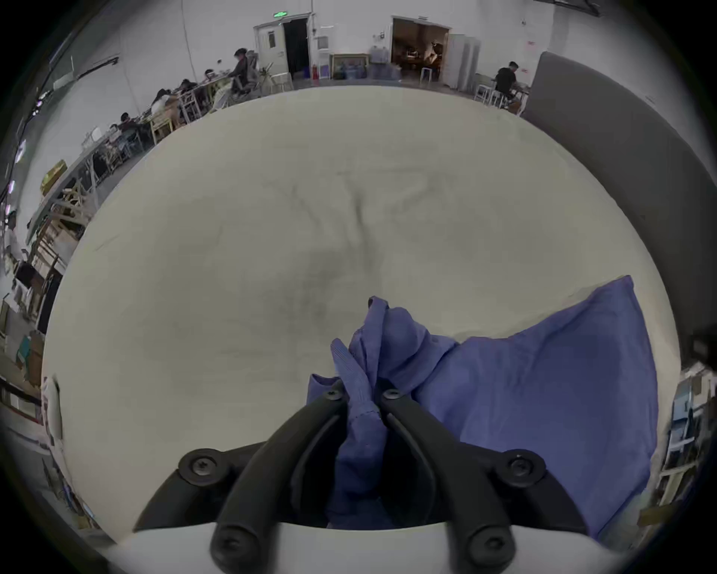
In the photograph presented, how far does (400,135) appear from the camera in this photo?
336 mm

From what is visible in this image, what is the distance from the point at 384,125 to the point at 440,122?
0.575 ft

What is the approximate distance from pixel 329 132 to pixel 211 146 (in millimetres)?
307

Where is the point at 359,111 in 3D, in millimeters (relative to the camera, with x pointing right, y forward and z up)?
(2, 424, 454)

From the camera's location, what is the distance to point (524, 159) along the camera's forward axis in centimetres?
34.6

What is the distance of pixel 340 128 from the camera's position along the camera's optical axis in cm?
35.0

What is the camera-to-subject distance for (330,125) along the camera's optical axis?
14.24 inches

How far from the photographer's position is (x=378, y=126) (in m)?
0.360

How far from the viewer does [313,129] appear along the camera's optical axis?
0.353 m

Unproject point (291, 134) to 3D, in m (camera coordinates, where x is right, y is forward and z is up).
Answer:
(-0.137, 0.346, 0.312)

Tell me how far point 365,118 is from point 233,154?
299 mm

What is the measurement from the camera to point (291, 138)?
332mm

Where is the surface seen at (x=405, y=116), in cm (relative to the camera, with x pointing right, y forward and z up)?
(11.6, 40.9, 42.6)

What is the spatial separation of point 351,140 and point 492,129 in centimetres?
48.0

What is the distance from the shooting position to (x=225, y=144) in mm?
356

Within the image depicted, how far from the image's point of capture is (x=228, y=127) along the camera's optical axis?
436 mm

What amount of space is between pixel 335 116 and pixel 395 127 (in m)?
0.158
